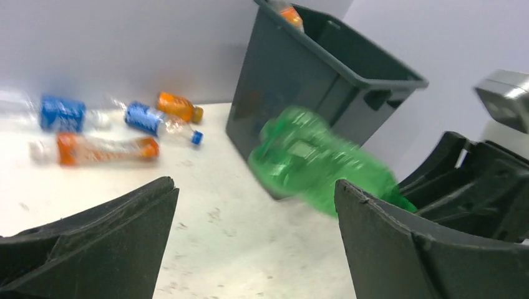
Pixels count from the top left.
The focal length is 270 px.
In the real scene, the orange-labelled bottle seen at (x=175, y=105) and the blue-labelled bottle seen at (x=164, y=126) are separated by 7.1 centimeters, point to point.
For the blue-labelled bottle seen at (x=164, y=126), the width is 5.7 centimeters.
The true length of the blue-labelled bottle seen at (x=164, y=126), not its pixel size, is 17.5 centimeters.
Looking at the green bottle seen at (x=302, y=158) and the bin seen at (x=322, y=70), the one further back is the bin.
